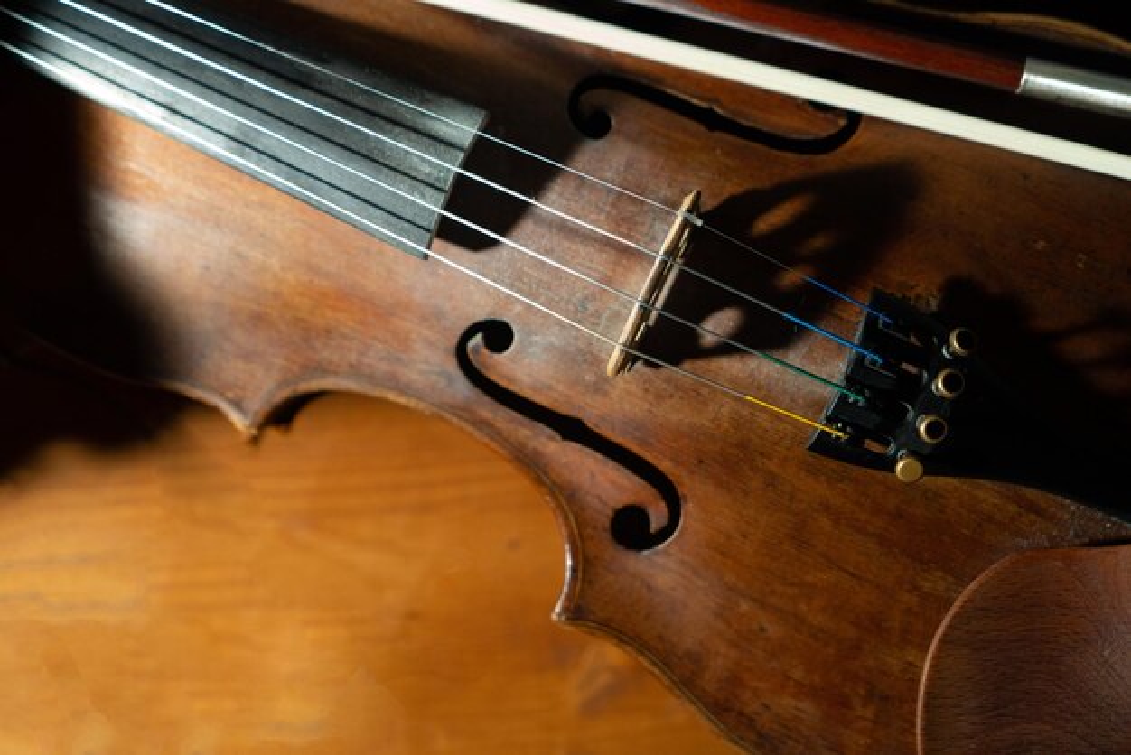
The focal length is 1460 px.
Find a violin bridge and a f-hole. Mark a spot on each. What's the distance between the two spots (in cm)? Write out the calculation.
Violin bridge: pixel (654, 288), depth ≈ 30.2 cm
F-hole: pixel (703, 114), depth ≈ 31.2 cm
Gap across the image ≈ 3.9 cm
Depth gap = 31.2 − 30.2 = 1.0 cm
Distance = √(gap across the image² + depth gap²) = √(3.9² + 1.0²) = 4.0 cm
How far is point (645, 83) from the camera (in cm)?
31.3
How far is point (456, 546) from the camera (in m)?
0.35
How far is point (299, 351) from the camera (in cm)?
32.9
